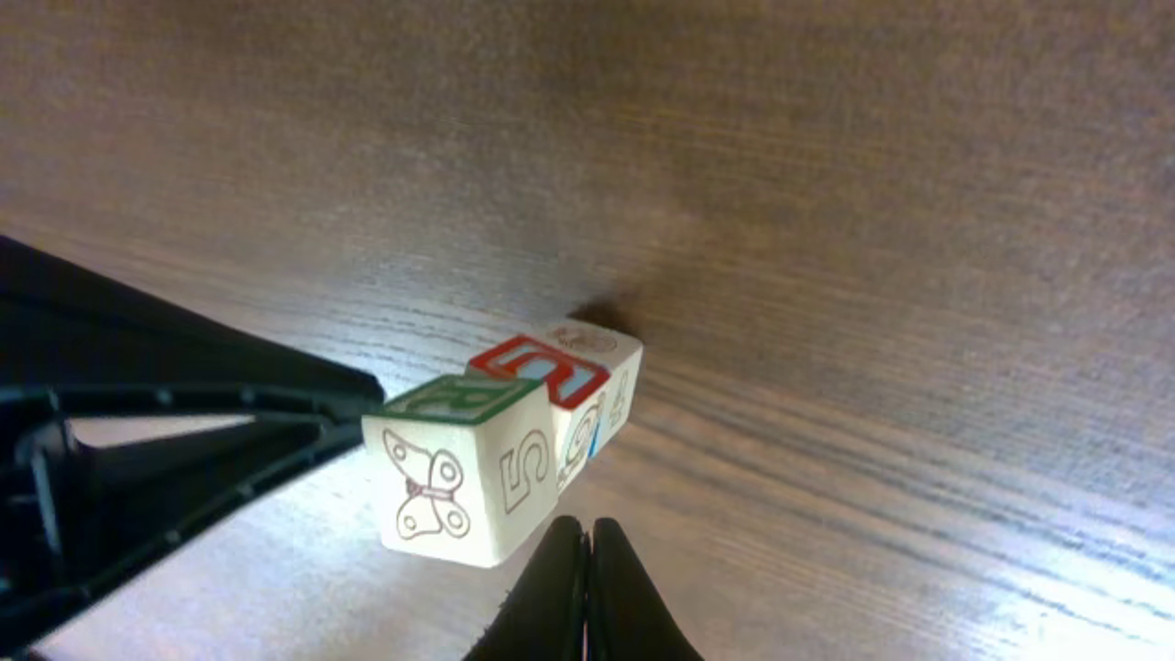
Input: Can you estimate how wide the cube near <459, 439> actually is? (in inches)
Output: 1.5 inches
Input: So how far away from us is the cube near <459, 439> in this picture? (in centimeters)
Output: 11.3 centimeters
